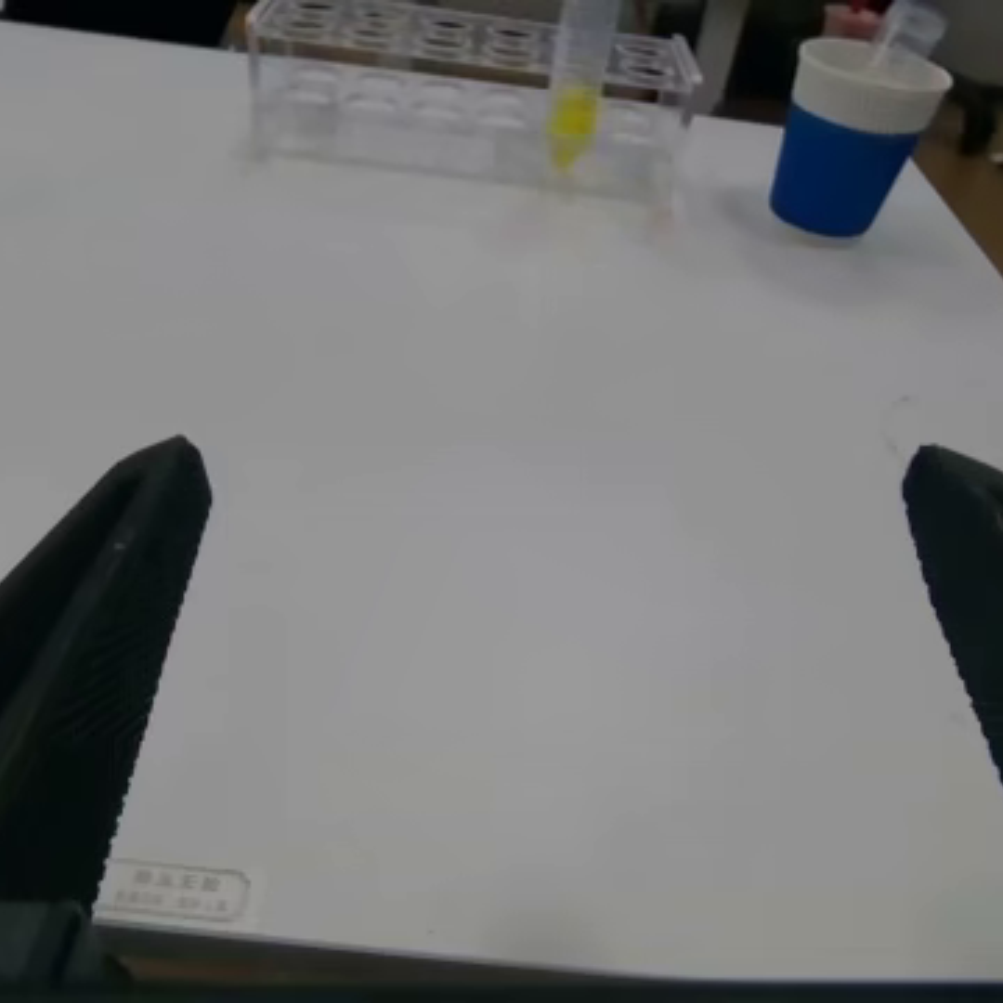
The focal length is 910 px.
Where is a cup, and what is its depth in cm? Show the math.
Position in the image: (865, 98)
Edge pixels: (787, 125), (909, 155)
Apparent size = sqrt((909 - 787)^2 + (155 - 125)^2) = 126 px
Actual size ≈ 6.4 cm
Depth = focal length * actual size / apparent size = 910 * 6.4 / 126 = 46.2 cm
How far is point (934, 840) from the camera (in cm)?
25.1
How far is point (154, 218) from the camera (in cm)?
44.7
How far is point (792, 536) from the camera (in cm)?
33.4
